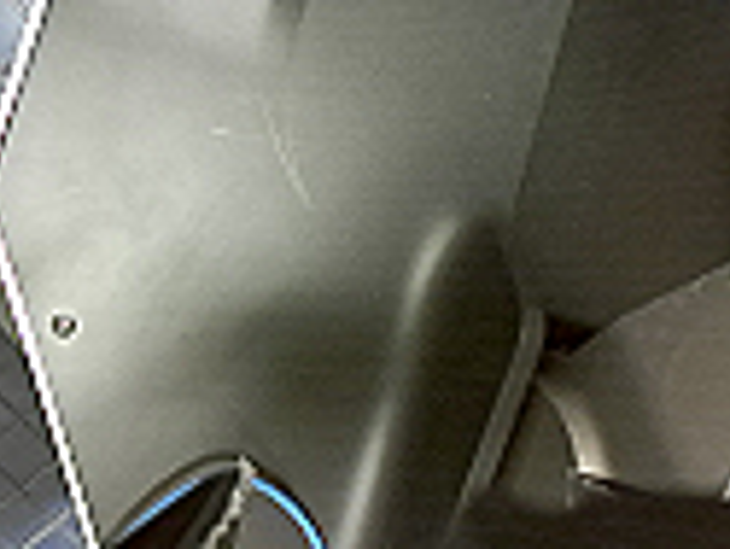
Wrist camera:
Tell me the distance from the viewpoint to the spot at (709, 440). (in mm) Answer in a sentence.
The camera is 164 millimetres from the spot at (709, 440).

So how far is the spot at (662, 388) from the spot at (709, 440) in mm? Tell me briefly.
approx 20 millimetres

Is it more than 400 millimetres from the camera to the spot at (14, 300)? (Y/N)
N.

At what distance from the camera does the spot at (224, 230) appear in mm? Answer in a sentence.
That's 220 millimetres.

Please compute the straight-line distance between the spot at (370, 207) and the spot at (14, 300). (in mm) Answer in a sentence.
The distance is about 154 millimetres.

What depth does the camera see the spot at (505, 265) at in mm? Tell me briefly.
About 229 millimetres.

what depth is the spot at (662, 388) at
(in mm) Tell me briefly.
Somewhere near 180 millimetres.

Straight-line distance, the spot at (505, 265) to the spot at (224, 230) in mm? Answer in a sentence.
It's about 120 millimetres.

